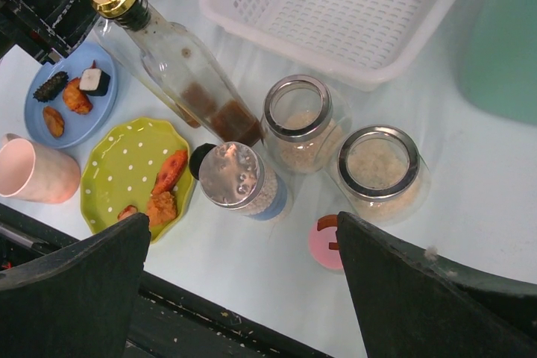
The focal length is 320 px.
Poking the blue plate located at 81,124 so it moves away from the image's vertical centre line: right or left side?
(A) right
(B) left
-> A
If a vertical line is drawn on the image halfway between the metal jar lid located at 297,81 and the metal-lidded jar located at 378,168, is the metal jar lid to its right or left?
(A) left
(B) right
-> A
Suppose the metal-lidded jar and the metal jar lid switched positions. On which side of the metal jar lid would the metal-lidded jar then be, right or left?
(A) right
(B) left
-> B
To find the blue plate located at 81,124 in a copy of this photo rotated 180 degrees, should you look on the left or right?
(A) right
(B) left
-> A
